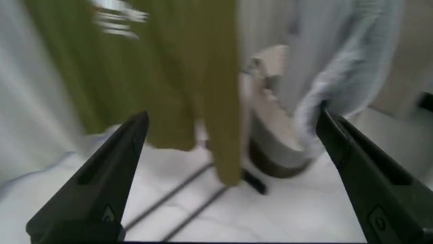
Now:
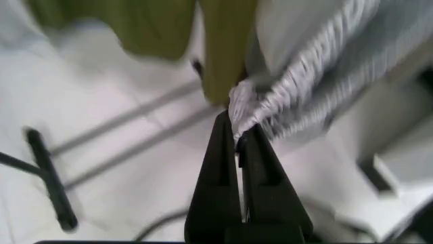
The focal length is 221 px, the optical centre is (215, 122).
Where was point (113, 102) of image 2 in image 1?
[137, 197]
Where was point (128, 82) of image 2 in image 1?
[149, 174]
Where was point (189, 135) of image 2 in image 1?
[215, 214]
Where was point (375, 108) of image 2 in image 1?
[393, 143]
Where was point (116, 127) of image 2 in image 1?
[142, 220]
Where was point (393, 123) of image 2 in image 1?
[419, 153]
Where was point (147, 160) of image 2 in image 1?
out of view
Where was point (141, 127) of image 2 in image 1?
[166, 216]
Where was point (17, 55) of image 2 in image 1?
[53, 172]
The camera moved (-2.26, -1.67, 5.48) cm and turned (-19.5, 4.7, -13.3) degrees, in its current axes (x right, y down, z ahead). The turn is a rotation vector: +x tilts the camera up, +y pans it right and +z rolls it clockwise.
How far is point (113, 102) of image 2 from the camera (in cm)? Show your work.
In image 1: (137, 197)
Lens distortion: small
Without the rotation = (137, 197) rotated by (19.5, -4.7, 13.3) degrees = (113, 99)
Parallax in y = 99 − 102 = -3 px, too small to triangulate
Estimated depth ≈ 91.7 cm
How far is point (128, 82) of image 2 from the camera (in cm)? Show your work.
In image 1: (149, 174)
Lens distortion: small
Without the rotation = (149, 174) rotated by (19.5, -4.7, 13.3) degrees = (128, 80)
Parallax in y = 80 − 82 = -2 px, too small to triangulate
Estimated depth ≈ 96.9 cm
